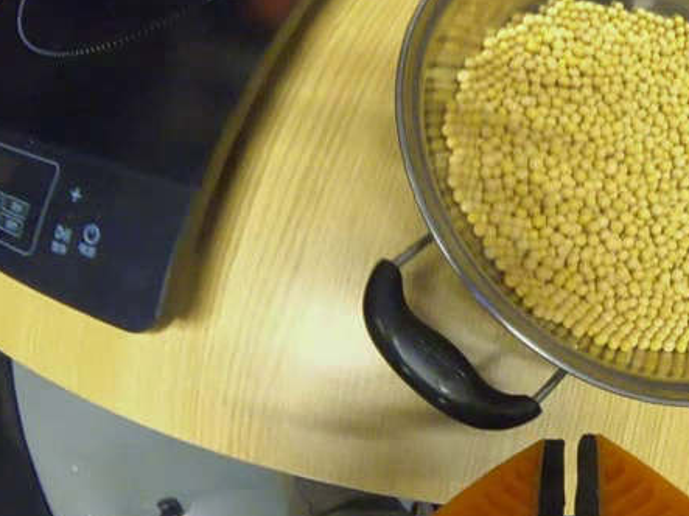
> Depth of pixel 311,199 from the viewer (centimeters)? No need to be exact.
It's about 22 cm away.
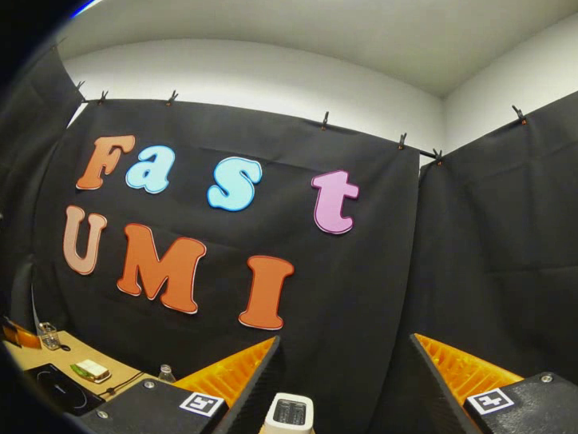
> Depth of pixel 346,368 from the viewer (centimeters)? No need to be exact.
It's about 73 cm away.
